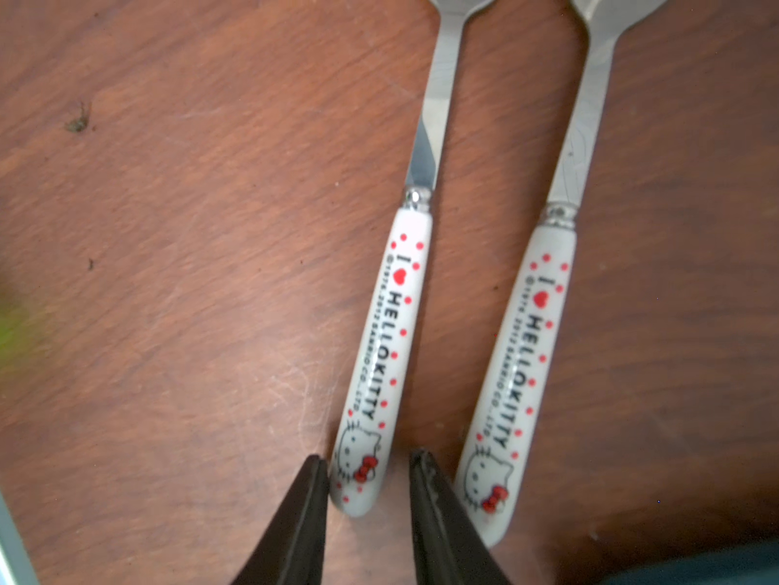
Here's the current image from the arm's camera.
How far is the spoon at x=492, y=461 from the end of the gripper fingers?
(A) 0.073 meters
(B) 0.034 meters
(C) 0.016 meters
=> B
